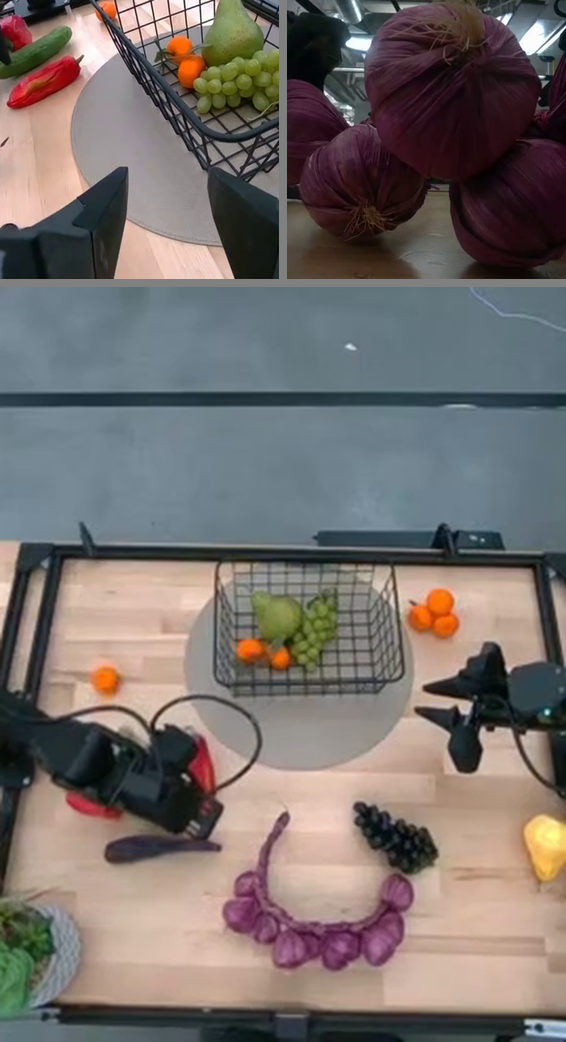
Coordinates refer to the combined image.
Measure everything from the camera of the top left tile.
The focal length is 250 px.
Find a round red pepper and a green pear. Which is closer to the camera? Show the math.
Round red pepper: at (15, 32), depth ≈ 43.4 cm
Green pear: at (232, 32), depth ≈ 27.8 cm
Compare the depths: 27.8 < 43.4
Closer: green pear
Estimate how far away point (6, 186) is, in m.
0.282
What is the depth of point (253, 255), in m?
0.070
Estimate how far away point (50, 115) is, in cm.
35.2
